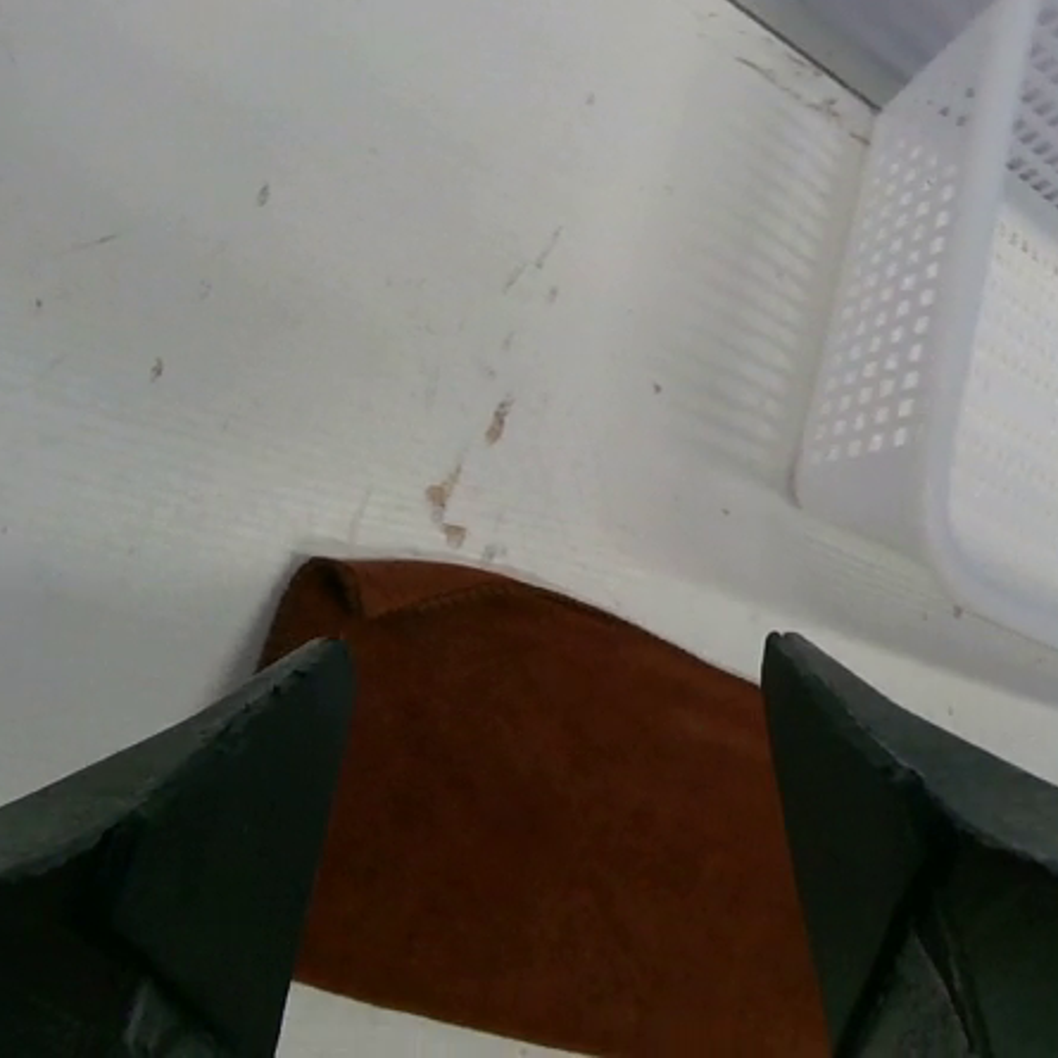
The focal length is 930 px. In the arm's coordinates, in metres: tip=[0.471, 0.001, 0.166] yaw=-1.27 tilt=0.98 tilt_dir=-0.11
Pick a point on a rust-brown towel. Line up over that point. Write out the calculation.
Rust-brown towel: pixel (555, 868)
Going straight down, the gripper lands at: (316, 585)
Offset right in the picture ~ 0.082 m
Offset up in the picture ~ -0.101 m
Picture right, in the arm's axes = (cos(yaw), sin(yaw)) = (cos(-1.27), sin(-1.27)) = (0.296, -0.955)
Picture up, in the arm's axes = (-sin(yaw), cos(yaw)) = (0.955, 0.296)
Move = offset right * picture right + offset up * picture up = 0.082 * (0.296, -0.955) + (-0.101) * (0.955, 0.296) = (-0.072, -0.108) m
Goal = tip + move = (0.471, 0.001) + (-0.072, -0.108) = (0.399, -0.107) m
Distance to move = sqrt((-0.072)**2 + (-0.108)**2) = 0.130 m
Lined up already (within 0.02 m)? 0.130 >= 0.02, so no
